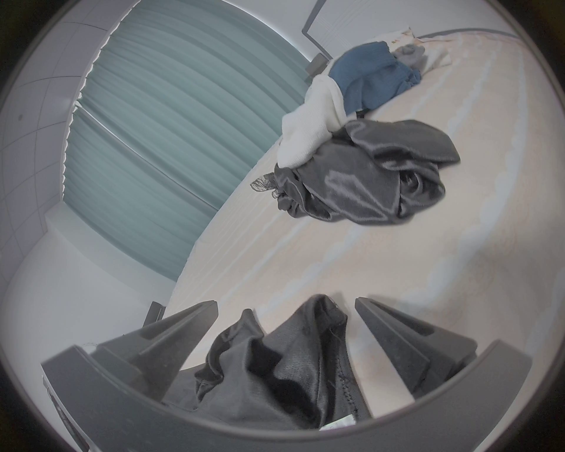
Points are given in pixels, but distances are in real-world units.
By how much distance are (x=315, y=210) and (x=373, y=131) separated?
4.16 inches

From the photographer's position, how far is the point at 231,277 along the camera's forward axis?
0.952 feet

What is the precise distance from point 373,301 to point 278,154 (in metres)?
0.238

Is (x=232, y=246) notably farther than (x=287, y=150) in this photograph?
Yes

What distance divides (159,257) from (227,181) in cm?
157.7

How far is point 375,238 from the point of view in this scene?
115mm

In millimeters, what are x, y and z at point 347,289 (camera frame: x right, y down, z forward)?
(52, 51, 111)

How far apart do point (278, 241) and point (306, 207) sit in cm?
7.2

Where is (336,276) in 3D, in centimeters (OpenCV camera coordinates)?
(4.7, 4.4, 12.6)

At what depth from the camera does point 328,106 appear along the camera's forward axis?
17.7 centimetres

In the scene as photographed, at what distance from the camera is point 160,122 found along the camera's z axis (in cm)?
101.1

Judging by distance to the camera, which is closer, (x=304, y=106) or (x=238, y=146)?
(x=304, y=106)

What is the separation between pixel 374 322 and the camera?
0.067 metres

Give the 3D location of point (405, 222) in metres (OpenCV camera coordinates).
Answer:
(0.097, -0.003, 0.100)

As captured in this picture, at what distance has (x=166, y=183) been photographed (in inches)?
52.85

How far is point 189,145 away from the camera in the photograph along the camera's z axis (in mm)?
1199

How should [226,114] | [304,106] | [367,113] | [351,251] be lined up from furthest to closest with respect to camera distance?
[226,114] → [367,113] → [304,106] → [351,251]

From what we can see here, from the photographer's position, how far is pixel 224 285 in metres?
0.297

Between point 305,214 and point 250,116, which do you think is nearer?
point 305,214

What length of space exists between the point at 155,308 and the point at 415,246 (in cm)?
276.0

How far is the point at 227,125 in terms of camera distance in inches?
46.23

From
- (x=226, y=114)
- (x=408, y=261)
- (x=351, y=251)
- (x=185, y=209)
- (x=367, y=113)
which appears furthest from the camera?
(x=185, y=209)

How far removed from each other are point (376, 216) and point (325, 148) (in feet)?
0.359
